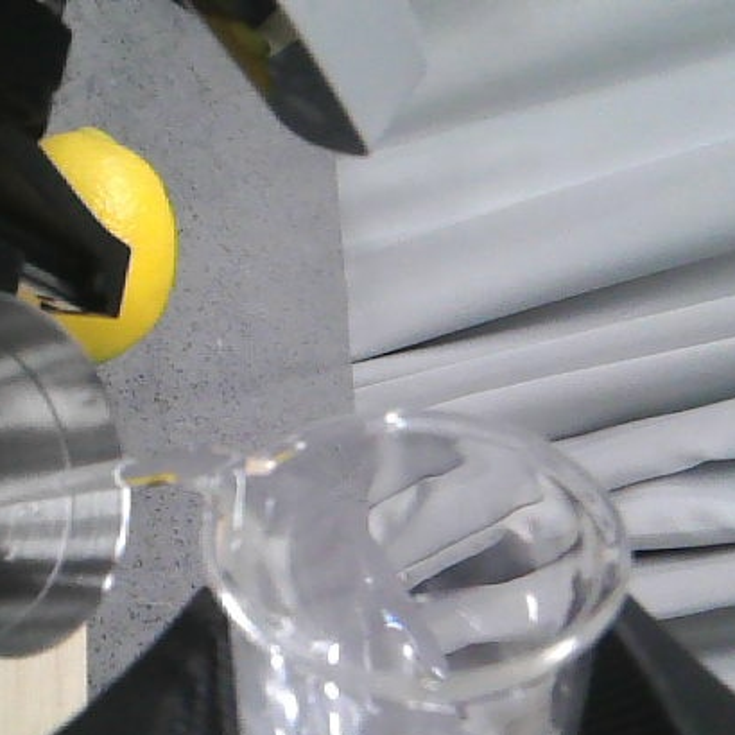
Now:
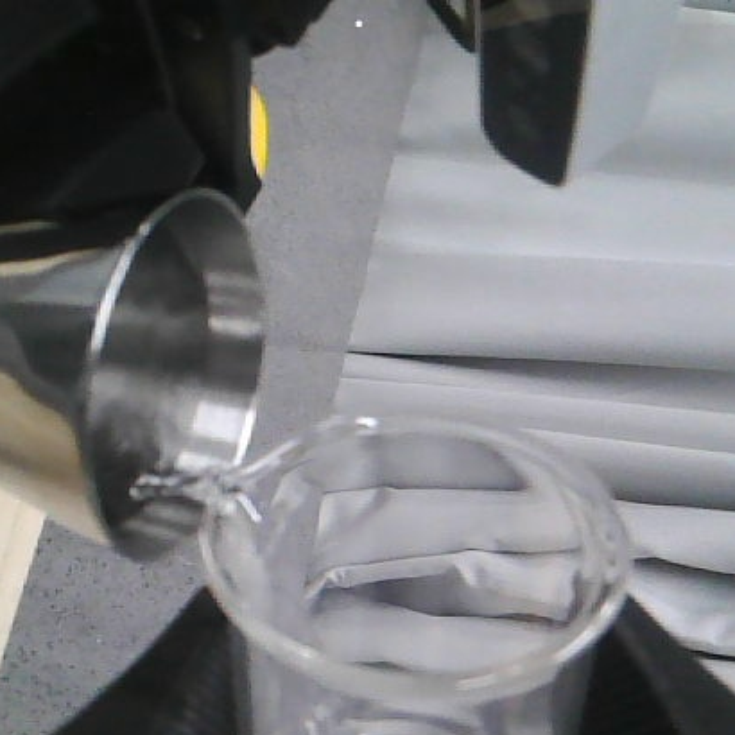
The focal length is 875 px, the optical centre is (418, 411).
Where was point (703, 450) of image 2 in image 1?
[722, 340]
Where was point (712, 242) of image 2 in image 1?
[668, 133]
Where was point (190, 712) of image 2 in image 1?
on the gripper
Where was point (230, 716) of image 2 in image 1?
on the gripper
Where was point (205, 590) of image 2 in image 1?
on the gripper
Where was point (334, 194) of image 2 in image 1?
[284, 219]
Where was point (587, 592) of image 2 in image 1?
on the gripper
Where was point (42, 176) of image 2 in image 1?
out of view
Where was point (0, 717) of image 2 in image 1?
out of view
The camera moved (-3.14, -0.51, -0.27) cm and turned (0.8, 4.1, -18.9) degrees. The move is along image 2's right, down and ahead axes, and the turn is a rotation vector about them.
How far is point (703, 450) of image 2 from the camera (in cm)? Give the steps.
Same point in image 1: (722, 340)
Lens distortion: small
With the camera's turn undone = (722, 340) rotated by (-0.8, -4.1, 18.9) degrees = (659, 443)
Parallax in x = 659 - 703 = -44 px
Pixels from centre = 659 - 418 = 241 px
Depth = (focal length * move right - pixels from centre * move ahead) / parallax = (875 * (-3.14) - 241 * (-0.27)) / (-44) = (-2747.5 - (-65.07)) / (-44) = -2682.43 / (-44) = 61.0 cm
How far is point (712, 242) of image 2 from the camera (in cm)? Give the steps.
Same point in image 1: (668, 133)
Lens distortion: small
With the camera's turn undone = (668, 133) rotated by (-0.8, -4.1, 18.9) degrees = (674, 235)
Parallax in x = 674 - 712 = -38 px
Pixels from centre = 674 - 418 = 256 px
Depth = (focal length * move right - pixels from centre * move ahead) / parallax = (875 * (-3.14) - 256 * (-0.27)) / (-38) = (-2747.5 - (-69.12)) / (-38) = -2678.38 / (-38) = 70.5 cm
